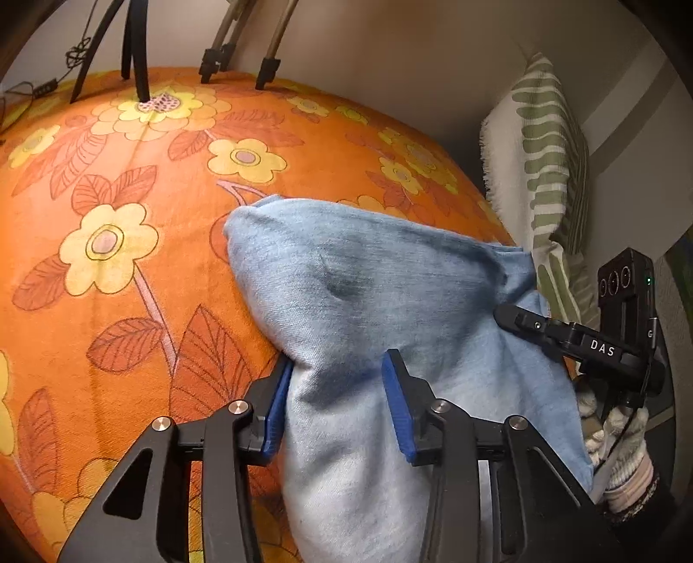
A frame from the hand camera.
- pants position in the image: column 364, row 303
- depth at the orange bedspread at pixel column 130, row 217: 4.7 in
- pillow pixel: column 537, row 156
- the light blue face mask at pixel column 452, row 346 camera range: not in frame
